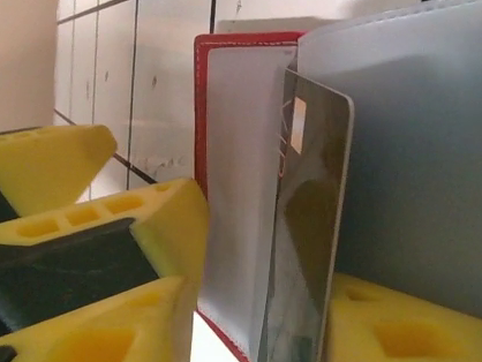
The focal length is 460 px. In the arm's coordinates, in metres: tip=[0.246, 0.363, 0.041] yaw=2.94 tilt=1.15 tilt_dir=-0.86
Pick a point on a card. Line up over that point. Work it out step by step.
Card: at (311, 196)
Where the gripper would land: (291, 292)
Offset right in the picture ≈ 0.009 m
Offset up in the picture ≈ 0.020 m
Picture right, in the arm's axes = (cos(yaw), sin(yaw)) = (cos(2.94), sin(2.94)) = (-0.980, 0.200)
Picture up, in the arm's axes = (-sin(yaw), cos(yaw)) = (-0.200, -0.980)
Move = offset right × picture right + offset up × picture up = 0.009 × (-0.980, 0.200) + 0.020 × (-0.200, -0.980) = (-0.013, -0.018) m
Goal = tip + move = (0.246, 0.363) + (-0.013, -0.018) = (0.233, 0.345) m
Length of the move = √((-0.013)² + (-0.018)²) = 0.022 m
Lined up before the move (within 0.02 m)? 0.022 ≥ 0.02, so no
